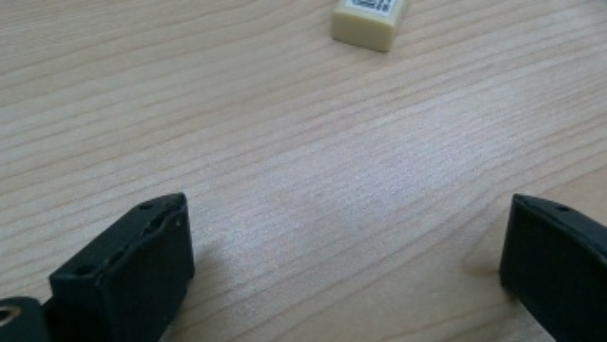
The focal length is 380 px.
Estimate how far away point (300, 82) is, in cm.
13.4
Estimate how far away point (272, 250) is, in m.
0.105
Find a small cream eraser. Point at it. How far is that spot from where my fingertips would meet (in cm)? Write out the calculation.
Where the fingertips would meet: at (342, 217), depth ≈ 11.4 cm
Small cream eraser: at (370, 7), depth ≈ 13.3 cm
Ahead = object depth − fingertip depth = 13.3 − 11.4 = 1.9 cm
Right of the fingertips ≈ 1.2 cm
Down from the fingertips ≈ -7.2 cm
Distance = √(ahead² + right² + down²) = √(1.9² + 1.2² + (-7.2)²) = 7.5 cm
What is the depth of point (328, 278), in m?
0.102
